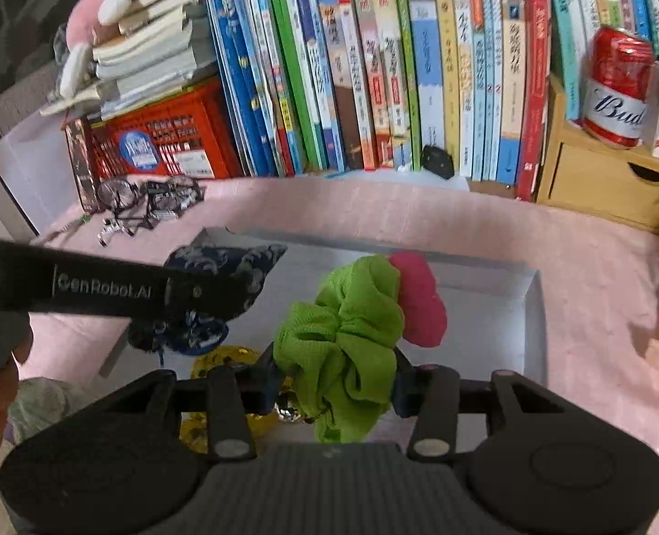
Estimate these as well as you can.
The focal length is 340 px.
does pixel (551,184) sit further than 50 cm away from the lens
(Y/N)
N
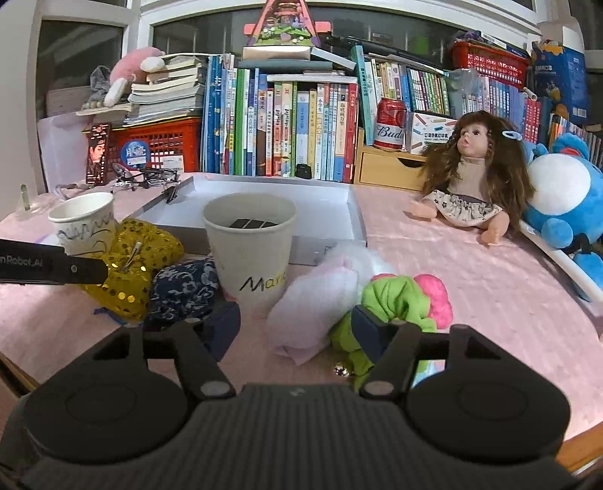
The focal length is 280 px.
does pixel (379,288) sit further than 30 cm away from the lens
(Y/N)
N
